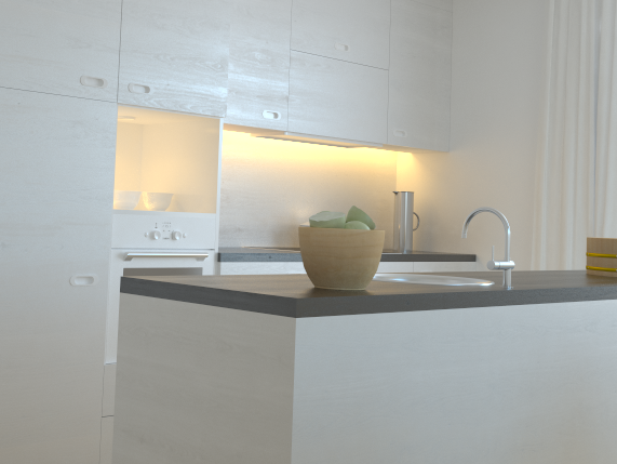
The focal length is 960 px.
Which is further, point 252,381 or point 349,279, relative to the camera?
point 349,279

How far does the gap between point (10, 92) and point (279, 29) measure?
169 cm

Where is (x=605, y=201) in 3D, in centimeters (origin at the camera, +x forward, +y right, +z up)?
(505, 151, 16)

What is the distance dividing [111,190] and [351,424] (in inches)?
77.9

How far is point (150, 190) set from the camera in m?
4.55

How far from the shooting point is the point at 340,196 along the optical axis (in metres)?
5.71

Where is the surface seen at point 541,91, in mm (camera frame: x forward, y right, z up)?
(5350, 1278, 776)

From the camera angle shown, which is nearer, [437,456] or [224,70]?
[437,456]

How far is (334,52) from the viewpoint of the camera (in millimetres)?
5038

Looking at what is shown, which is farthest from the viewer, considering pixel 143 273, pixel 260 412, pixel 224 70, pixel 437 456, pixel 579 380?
pixel 224 70

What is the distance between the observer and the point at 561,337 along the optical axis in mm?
2748

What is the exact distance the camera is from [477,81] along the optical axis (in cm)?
570

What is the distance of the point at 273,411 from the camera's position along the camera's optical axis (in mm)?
1999

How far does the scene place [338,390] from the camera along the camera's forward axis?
2.06 m

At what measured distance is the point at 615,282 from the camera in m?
3.17

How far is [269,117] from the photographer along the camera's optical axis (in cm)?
472

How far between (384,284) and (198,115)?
186 centimetres

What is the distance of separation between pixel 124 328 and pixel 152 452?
302 mm

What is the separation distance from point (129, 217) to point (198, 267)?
0.44 meters

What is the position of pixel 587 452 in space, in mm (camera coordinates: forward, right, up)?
(2866, 784, -618)

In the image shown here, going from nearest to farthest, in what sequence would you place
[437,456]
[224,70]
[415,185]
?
[437,456] < [224,70] < [415,185]

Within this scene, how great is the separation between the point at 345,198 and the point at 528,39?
138 centimetres

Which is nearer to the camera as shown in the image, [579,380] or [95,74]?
[579,380]
